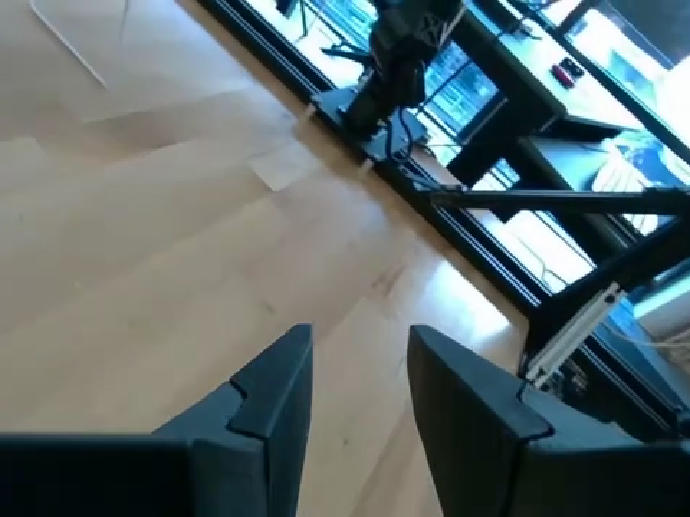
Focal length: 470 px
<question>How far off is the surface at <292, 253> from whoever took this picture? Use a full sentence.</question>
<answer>The surface at <292, 253> is at a depth of 447 mm.</answer>
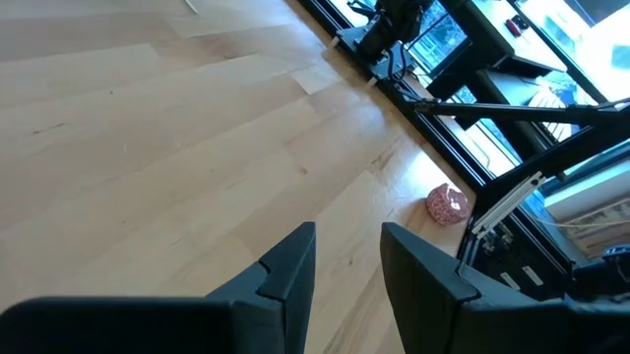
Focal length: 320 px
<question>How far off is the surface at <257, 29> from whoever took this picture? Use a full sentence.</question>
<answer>The surface at <257, 29> is at a depth of 507 mm.</answer>
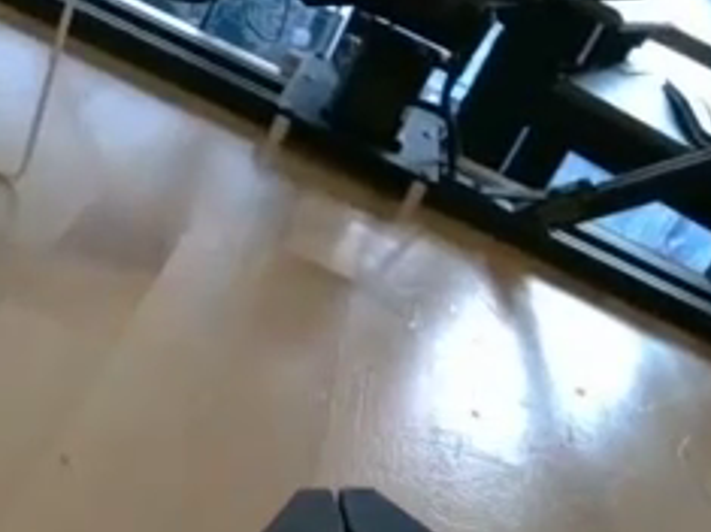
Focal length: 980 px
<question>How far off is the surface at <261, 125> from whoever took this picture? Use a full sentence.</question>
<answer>The surface at <261, 125> is at a depth of 717 mm.</answer>
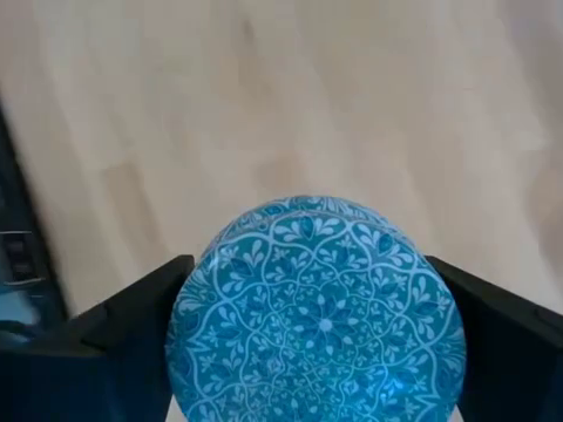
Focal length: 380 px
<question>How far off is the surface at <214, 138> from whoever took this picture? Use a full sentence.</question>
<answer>The surface at <214, 138> is at a depth of 350 mm.</answer>
